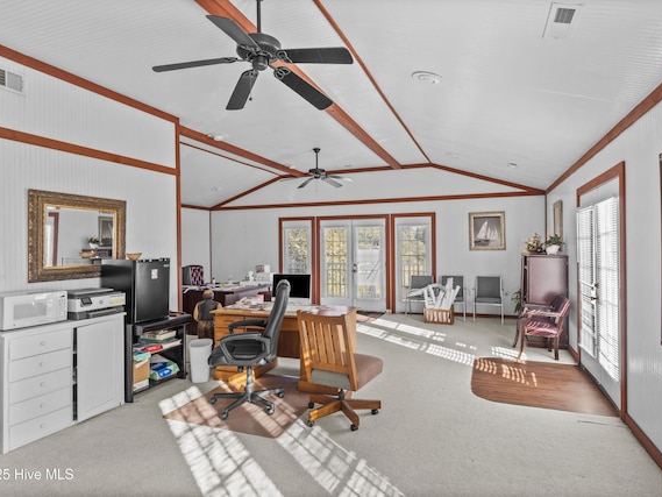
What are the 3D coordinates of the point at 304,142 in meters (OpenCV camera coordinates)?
(-0.43, -1.74, 6.69)

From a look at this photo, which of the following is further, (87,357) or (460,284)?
(460,284)

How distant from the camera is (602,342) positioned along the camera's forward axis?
158 inches

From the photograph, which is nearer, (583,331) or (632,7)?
(632,7)

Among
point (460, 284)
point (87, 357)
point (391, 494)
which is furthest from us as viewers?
point (460, 284)

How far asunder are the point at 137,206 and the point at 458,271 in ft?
19.8

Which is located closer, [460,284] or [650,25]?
[650,25]

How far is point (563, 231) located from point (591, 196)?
1.61 metres

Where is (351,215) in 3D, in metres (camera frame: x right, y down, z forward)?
(0.47, -0.72, 9.03)

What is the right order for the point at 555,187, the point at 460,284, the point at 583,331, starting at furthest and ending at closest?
the point at 460,284 > the point at 555,187 > the point at 583,331

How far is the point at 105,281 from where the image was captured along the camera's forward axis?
163 inches

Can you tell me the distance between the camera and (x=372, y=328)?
7111 mm

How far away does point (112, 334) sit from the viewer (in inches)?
148

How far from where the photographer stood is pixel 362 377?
3.18 metres

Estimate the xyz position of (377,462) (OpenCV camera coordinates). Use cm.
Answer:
(32, 146, 276)

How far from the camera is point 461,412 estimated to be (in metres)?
3.55

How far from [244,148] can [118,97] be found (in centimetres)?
280

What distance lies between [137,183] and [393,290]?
5.60 meters

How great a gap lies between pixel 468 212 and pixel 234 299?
192 inches

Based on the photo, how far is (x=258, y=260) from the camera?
9.83m

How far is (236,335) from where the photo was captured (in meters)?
3.57

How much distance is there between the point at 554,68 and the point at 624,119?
1.08 m

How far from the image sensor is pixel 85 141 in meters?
4.07
